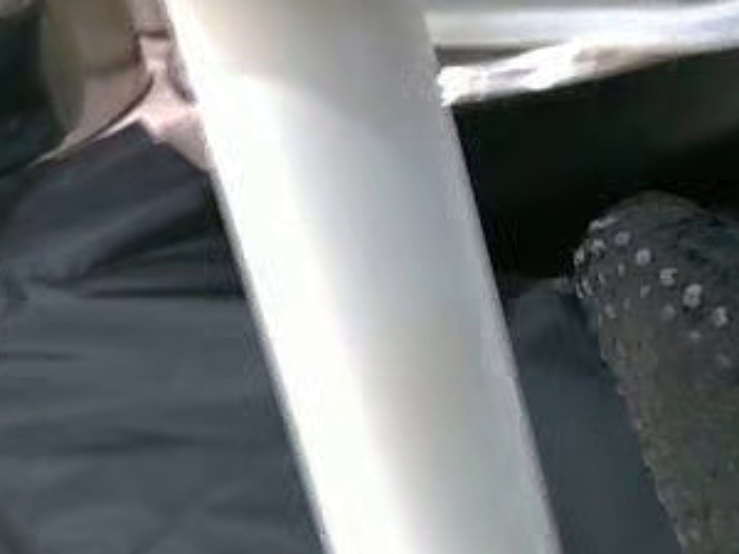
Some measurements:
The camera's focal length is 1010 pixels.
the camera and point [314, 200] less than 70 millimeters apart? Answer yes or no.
No.
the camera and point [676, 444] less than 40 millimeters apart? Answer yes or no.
No.
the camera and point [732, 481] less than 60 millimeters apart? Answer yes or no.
No.
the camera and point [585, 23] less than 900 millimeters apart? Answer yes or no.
Yes.
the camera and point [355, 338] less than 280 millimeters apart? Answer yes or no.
Yes.
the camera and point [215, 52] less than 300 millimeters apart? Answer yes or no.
Yes.
